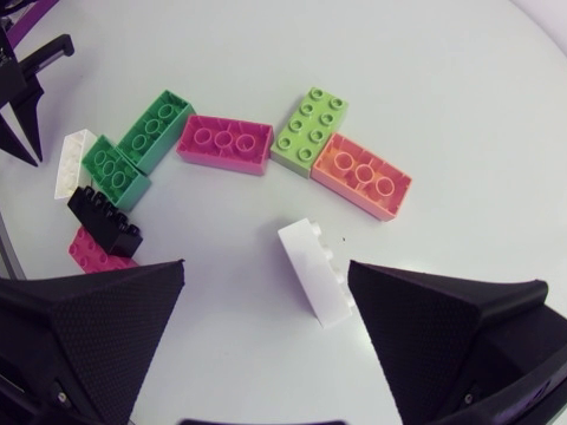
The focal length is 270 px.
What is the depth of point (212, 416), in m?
0.151
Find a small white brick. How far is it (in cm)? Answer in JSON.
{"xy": [314, 272], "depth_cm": 14.5}
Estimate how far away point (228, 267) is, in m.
0.180
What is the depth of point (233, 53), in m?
0.228
